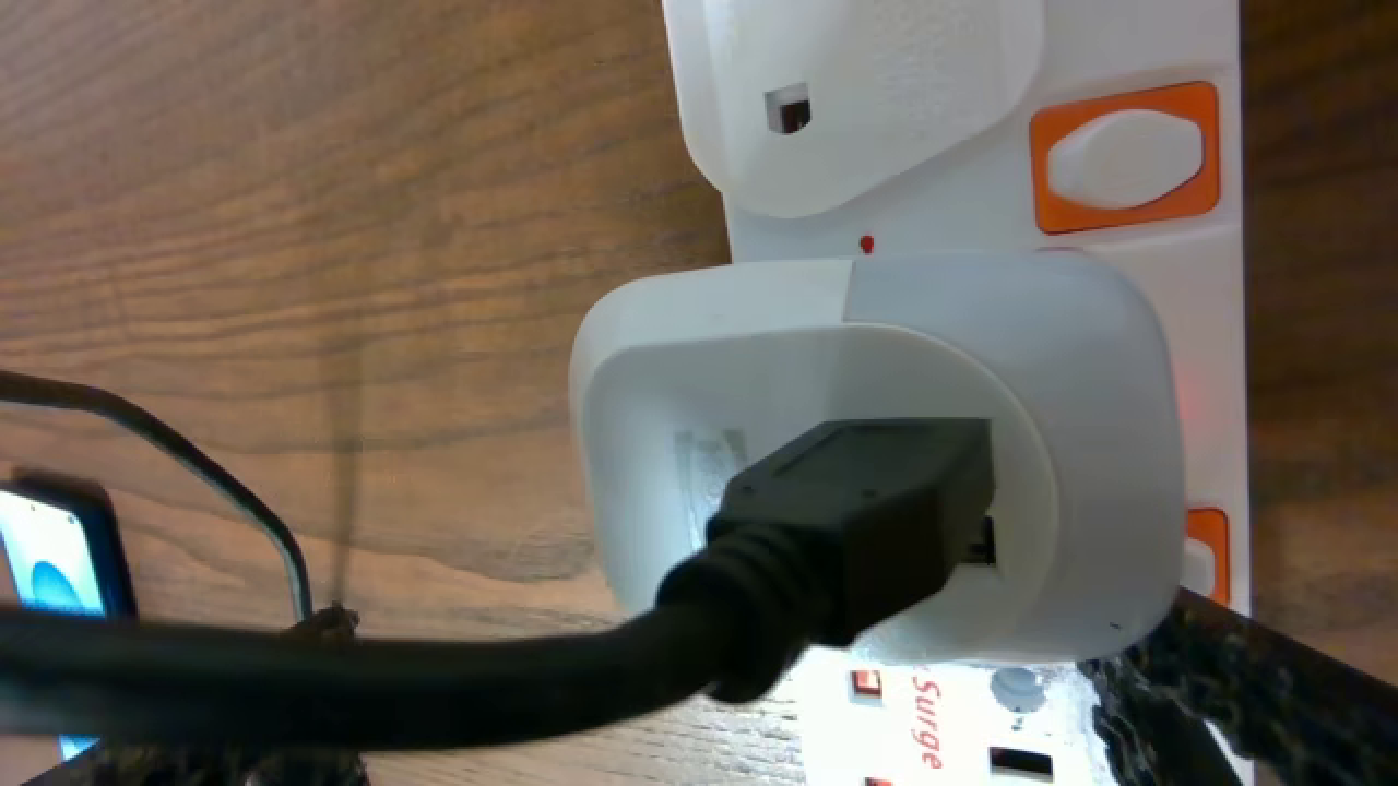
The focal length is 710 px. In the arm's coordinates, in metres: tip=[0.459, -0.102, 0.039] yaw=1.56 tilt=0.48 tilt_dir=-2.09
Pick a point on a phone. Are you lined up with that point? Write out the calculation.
Phone: pixel (60, 538)
Where the gripper would land: (799, 522)
Error right in the picture ≈ -0.279 m
Error up in the picture ≈ -0.053 m
Picture right, in the arm's axes = (cos(yaw), sin(yaw)) = (cos(1.56), sin(1.56)) = (0.011, 1.000)
Picture up, in the arm's axes = (-sin(yaw), cos(yaw)) = (-1.000, 0.011)
Move = error right * picture right + error up * picture up = -0.279 * (0.011, 1.000) + (-0.053) * (-1.000, 0.011) = (0.050, -0.280) m
Target = tip + move = (0.459, -0.102) + (0.050, -0.280) = (0.509, -0.382) m
Length of the move = sqrt(0.050^2 + (-0.280)^2) = 0.284 m
Lined up (within 0.02 m)? 0.284 >= 0.02, so no
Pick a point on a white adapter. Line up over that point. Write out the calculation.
White adapter: pixel (735, 352)
Where the gripper would land: (799, 522)
Error right in the picture ≈ 0.010 m, after correcting for the viewing angle (in raw pixels, the point is left of the landing spot)
Error up in the picture ≈ 0.042 m
Picture right, in the arm's axes = (cos(yaw), sin(yaw)) = (cos(1.56), sin(1.56)) = (0.011, 1.000)
Picture up, in the arm's axes = (-sin(yaw), cos(yaw)) = (-1.000, 0.011)
Move = error right * picture right + error up * picture up = 0.010 * (0.011, 1.000) + 0.042 * (-1.000, 0.011) = (-0.042, 0.010) m
Target = tip + move = (0.459, -0.102) + (-0.042, 0.010) = (0.417, -0.092) m
Length of the move = sqrt((-0.042)^2 + 0.010^2) = 0.043 m
Lined up to begin with (within 0.02 m)? 0.043 >= 0.02, so no
